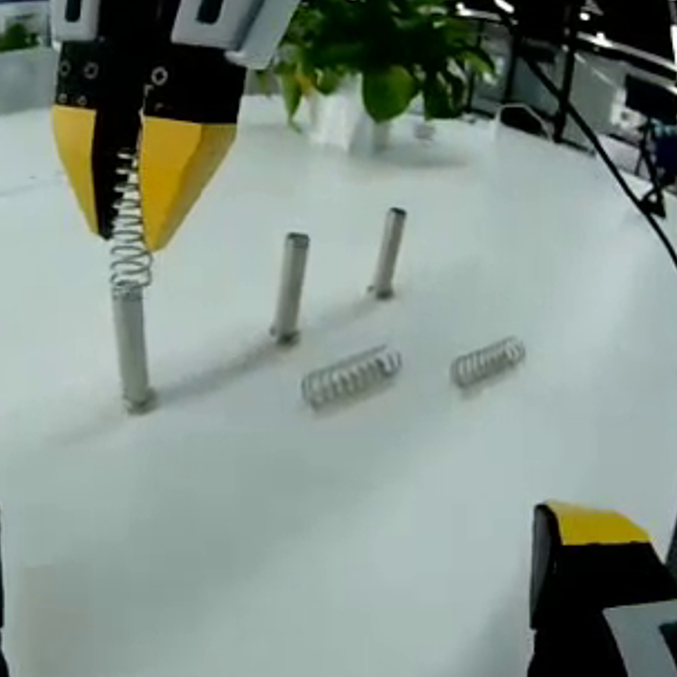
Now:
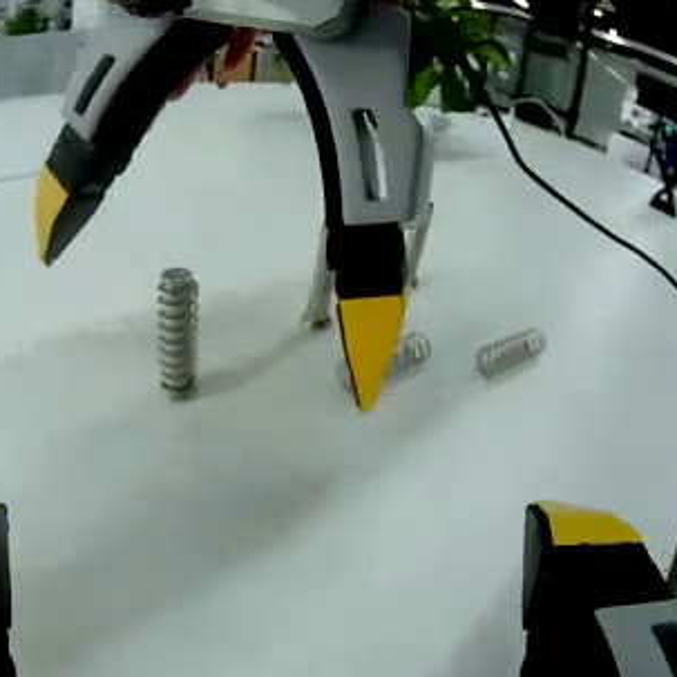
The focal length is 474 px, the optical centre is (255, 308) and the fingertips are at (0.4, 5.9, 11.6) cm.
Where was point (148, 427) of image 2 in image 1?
[117, 442]
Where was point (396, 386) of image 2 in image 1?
[366, 400]
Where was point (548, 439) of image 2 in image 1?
[532, 445]
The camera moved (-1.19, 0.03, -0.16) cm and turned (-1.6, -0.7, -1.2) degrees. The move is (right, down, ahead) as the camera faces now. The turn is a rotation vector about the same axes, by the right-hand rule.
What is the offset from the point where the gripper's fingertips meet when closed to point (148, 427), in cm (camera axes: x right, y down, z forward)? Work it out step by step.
Same point in image 1: (117, 442)
Lens distortion: too large to triangulate
Estimated depth ≈ 18.9 cm
Right of the camera ≈ -4.4 cm
Down from the camera ≈ 5.0 cm
Offset = (right, down, depth) - fingertips = (-4.4, 5.0, 18.9) - (0.4, 5.9, 11.6) = (-4.8, -0.9, 7.3) cm
Between the fingers? no
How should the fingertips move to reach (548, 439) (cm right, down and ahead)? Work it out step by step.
Same point in image 1: (532, 445)
Lens distortion: too large to triangulate
Estimated depth ≈ 19.6 cm
Right of the camera ≈ 14.5 cm
Down from the camera ≈ 6.5 cm
Offset = (right, down, depth) - fingertips = (14.5, 6.5, 19.6) - (0.4, 5.9, 11.6) = (14.1, 0.6, 8.0) cm
Between the fingers? no
